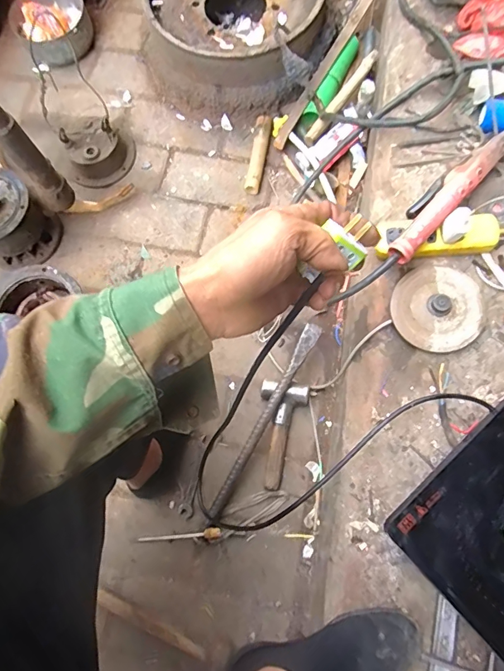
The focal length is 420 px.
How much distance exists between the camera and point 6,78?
3.723 feet

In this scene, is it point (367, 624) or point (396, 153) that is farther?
point (396, 153)

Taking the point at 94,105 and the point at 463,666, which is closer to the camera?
the point at 463,666

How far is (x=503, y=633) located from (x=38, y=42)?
1.43 meters

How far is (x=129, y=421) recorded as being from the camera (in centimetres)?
30.8

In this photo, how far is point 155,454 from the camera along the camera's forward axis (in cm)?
69.2

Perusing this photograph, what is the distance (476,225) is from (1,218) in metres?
0.87

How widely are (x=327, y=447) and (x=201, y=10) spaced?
3.271 ft

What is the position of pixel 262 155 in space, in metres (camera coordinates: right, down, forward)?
(0.025, -0.415, 0.984)

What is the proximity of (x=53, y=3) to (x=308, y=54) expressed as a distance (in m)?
0.66

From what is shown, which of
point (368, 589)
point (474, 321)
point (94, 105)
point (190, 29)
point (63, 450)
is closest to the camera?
point (63, 450)

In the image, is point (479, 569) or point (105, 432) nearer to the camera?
point (105, 432)

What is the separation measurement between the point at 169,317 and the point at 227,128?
2.918 feet

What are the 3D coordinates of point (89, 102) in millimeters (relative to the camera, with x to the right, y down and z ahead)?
(-407, -584, 1080)

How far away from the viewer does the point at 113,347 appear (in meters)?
0.27

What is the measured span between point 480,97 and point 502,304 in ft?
1.22

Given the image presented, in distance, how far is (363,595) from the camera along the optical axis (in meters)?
0.60

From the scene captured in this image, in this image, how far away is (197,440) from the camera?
821 mm

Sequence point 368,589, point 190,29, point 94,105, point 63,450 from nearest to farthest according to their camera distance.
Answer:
1. point 63,450
2. point 368,589
3. point 190,29
4. point 94,105

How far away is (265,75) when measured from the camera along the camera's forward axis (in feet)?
3.02

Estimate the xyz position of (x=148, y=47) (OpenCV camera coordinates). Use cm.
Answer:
(-24.2, -67.2, 100.5)

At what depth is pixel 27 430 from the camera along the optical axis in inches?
10.82

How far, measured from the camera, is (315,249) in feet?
0.90
